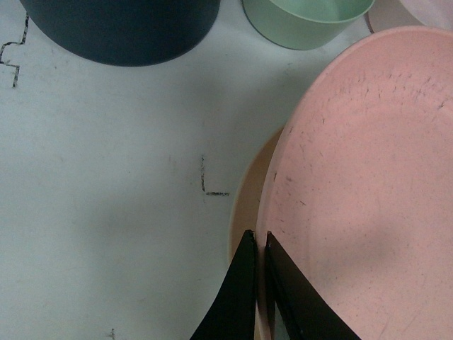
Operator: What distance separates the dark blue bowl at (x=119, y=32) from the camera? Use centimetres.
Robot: About 18.1 centimetres.
